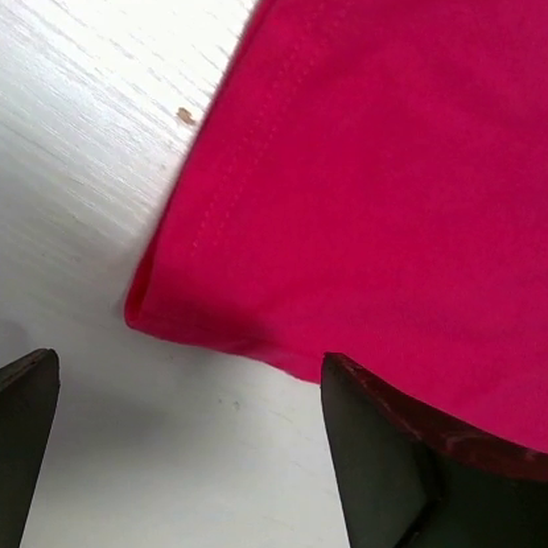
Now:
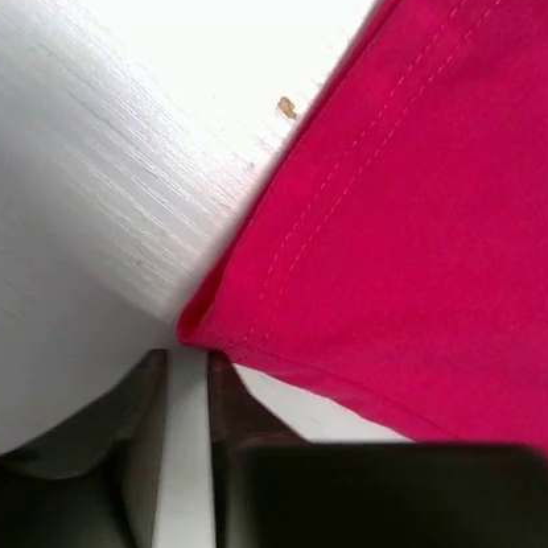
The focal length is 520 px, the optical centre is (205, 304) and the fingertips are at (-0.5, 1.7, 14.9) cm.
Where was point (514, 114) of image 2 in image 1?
[379, 103]
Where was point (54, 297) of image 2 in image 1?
[10, 297]
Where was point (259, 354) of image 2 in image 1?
[196, 329]
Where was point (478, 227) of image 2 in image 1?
[368, 201]
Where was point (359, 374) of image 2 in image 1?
[286, 337]
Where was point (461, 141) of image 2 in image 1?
[338, 130]
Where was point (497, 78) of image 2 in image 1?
[358, 75]
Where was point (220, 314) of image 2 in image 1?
[156, 298]
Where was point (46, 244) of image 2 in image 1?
out of view
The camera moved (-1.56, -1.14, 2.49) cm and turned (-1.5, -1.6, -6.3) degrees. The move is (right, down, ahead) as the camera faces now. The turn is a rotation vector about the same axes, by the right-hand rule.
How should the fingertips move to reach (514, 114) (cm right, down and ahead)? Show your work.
Match in image 1: (379, 103)
Lens distortion: small
With the camera's turn undone = (379, 103) rotated by (1.5, 1.6, 6.3) degrees = (419, 107)
Parallax in x = 419 - 514 = -95 px
Pixels from centre = 419 - 205 = 214 px
Depth = (focal length * move right - pixels from centre * move ahead) / parallax = (520 * (-1.56) - 214 * 2.49) / (-95) = (-811.2 - 532.86) / (-95) = -1344.06 / (-95) = 14.1 cm
Right of the camera = (x - centre x) * depth / focal length = (514 - 205) * 14.1 / 520 = 8.4 cm
Down from the camera = (y - centre y) * depth / focal length = (114 - 304) * 14.1 / 520 = -5.2 cm
From the fingertips = (right, down, depth) - fingertips = (8.4, -5.2, 14.1) - (-0.5, 1.7, 14.9) = (8.9, -6.9, -0.8) cm
Is that point where the fingertips would close? no
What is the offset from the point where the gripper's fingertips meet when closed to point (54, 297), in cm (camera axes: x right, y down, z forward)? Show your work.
Match in image 1: (10, 297)
Lens distortion: small
With the camera's turn undone = (10, 297) rotated by (1.5, 1.6, 6.3) degrees = (29, 263)
Parallax in y = 263 - 297 = -34 px
Pixels from centre = 263 - 304 = -41 px
Depth = (focal length * move down - pixels from centre * move ahead) / parallax = (520 * (-1.14) - (-41) * 2.49) / (-34) = (-592.8 - (-102.09)) / (-34) = -490.71 / (-34) = 14.4 cm
Right of the camera = (x - centre x) * depth / focal length = (54 - 205) * 14.4 / 520 = -4.2 cm
Down from the camera = (y - centre y) * depth / focal length = (297 - 304) * 14.4 / 520 = -0.2 cm
From the fingertips = (right, down, depth) - fingertips = (-4.2, -0.2, 14.4) - (-0.5, 1.7, 14.9) = (-3.7, -1.9, -0.5) cm
Is that point where the fingertips would close? maybe
